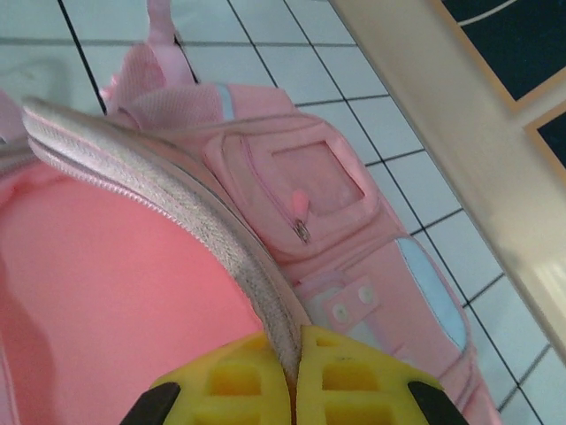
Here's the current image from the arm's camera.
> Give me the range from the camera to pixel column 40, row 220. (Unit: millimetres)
216 millimetres.
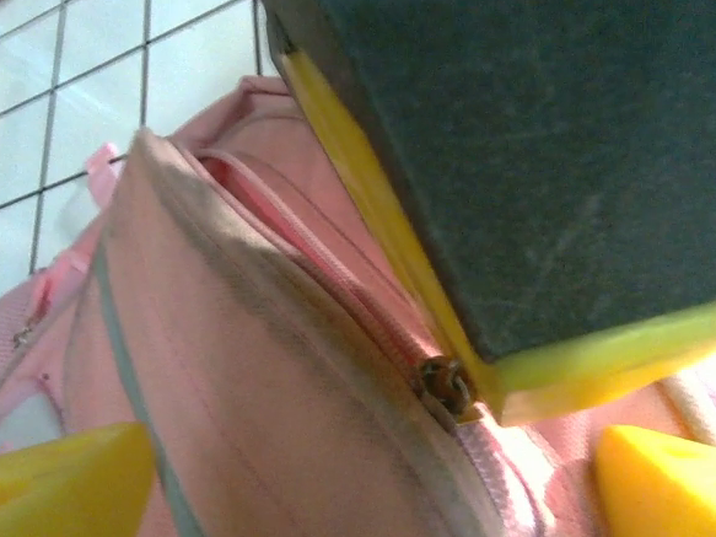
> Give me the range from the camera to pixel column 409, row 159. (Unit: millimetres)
35 millimetres.
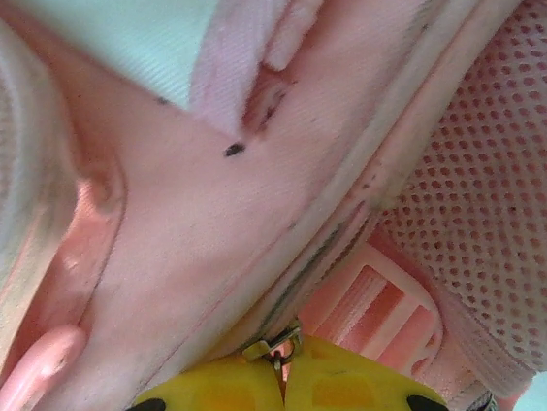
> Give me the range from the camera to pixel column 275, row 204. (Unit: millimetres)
82 millimetres.
